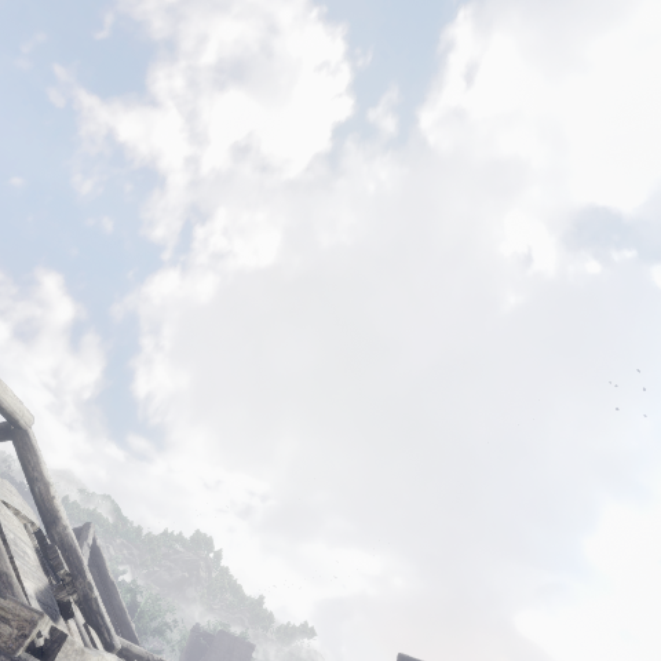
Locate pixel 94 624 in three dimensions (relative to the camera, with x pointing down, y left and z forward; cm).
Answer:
(540, 444, 819)

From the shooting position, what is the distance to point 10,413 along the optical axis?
9.09m

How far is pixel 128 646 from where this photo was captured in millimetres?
11399

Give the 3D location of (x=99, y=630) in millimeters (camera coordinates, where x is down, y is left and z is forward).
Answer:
(5474, 4315, 8169)

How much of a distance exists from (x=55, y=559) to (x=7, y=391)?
4143 millimetres

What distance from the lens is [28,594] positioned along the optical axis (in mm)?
4806

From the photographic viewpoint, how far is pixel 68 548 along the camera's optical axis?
8.71 meters

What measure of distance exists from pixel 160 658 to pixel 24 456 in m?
6.75

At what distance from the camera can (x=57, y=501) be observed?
30.1 feet

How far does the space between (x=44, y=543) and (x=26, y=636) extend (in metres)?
2.94

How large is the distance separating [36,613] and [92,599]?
4.60 m

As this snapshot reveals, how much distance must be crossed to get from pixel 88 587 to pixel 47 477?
2492 millimetres

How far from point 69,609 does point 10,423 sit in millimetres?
5809

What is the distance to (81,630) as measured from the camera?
6783 millimetres

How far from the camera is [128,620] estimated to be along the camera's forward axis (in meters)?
15.7

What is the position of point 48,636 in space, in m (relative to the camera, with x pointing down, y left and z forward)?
(3.35, 3.14, 4.83)

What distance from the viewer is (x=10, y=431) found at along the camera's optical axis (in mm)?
9630

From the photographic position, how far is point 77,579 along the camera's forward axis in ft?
27.8
